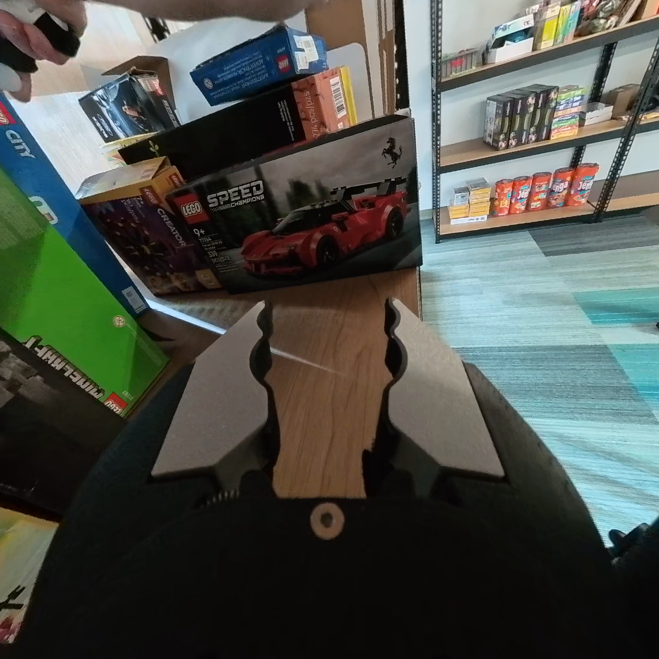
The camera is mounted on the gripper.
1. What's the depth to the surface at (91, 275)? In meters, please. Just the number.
0.240
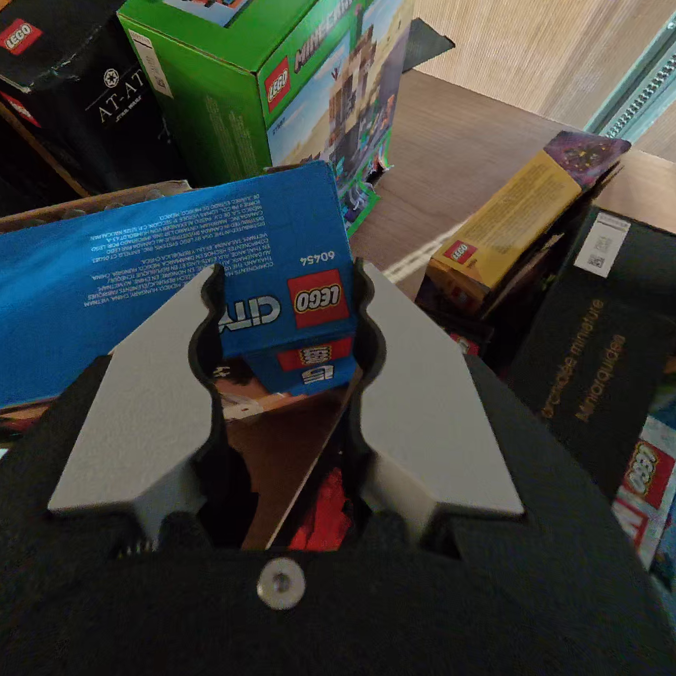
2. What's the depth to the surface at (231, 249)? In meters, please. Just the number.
0.150
